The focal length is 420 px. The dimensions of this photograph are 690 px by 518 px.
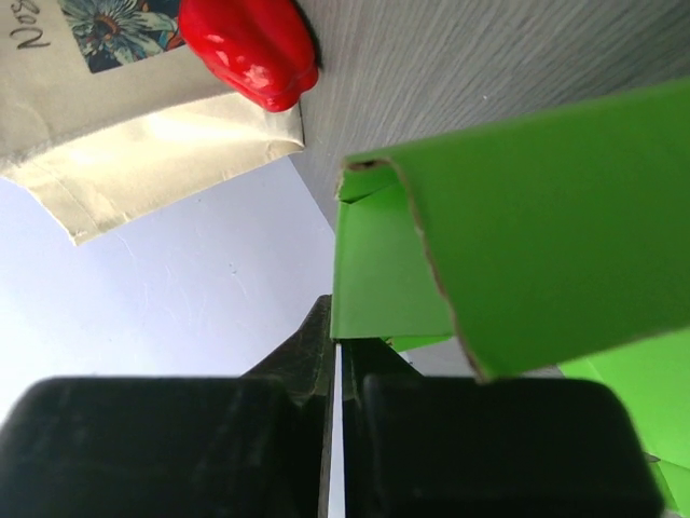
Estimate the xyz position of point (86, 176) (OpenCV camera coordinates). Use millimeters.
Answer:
(-239, -75, 384)

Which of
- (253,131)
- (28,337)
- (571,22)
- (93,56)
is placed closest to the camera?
(571,22)

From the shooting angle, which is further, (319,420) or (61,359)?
(61,359)

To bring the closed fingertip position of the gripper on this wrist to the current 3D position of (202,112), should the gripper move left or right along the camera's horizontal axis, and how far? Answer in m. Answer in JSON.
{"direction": "left", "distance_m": 0.120}

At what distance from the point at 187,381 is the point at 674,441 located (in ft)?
0.63

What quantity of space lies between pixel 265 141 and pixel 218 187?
0.27m

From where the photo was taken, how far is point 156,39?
33.9 centimetres

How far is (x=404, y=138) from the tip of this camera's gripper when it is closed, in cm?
12.4

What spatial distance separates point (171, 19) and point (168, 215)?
381mm

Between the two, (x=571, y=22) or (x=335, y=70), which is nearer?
(x=571, y=22)

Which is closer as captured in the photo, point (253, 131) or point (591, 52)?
point (591, 52)

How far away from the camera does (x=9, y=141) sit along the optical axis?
31.3cm

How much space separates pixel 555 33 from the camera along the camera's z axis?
0.11m

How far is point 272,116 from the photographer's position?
386mm

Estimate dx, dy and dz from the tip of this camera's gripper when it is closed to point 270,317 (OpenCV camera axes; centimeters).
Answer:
(-12.3, 7.9, 54.4)

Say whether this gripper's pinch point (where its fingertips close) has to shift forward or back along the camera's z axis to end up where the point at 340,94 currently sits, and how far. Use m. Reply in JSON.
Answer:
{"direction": "forward", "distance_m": 0.137}

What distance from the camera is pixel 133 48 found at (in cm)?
33.5

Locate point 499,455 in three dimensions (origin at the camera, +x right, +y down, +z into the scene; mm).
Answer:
(11, 15, 31)

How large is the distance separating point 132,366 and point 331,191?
0.44m

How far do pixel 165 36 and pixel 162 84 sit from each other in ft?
0.14

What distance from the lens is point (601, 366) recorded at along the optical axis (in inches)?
6.82

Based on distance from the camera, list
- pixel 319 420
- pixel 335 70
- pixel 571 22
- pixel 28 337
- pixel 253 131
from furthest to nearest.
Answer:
pixel 28 337
pixel 253 131
pixel 335 70
pixel 571 22
pixel 319 420

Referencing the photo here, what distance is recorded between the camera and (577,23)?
10.4 centimetres

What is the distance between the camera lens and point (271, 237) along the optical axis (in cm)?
69.5

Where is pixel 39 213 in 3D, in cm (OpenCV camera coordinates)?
(-47.7, -7.0, 64.8)

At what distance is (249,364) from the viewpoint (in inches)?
27.08

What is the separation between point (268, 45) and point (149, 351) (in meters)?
0.56
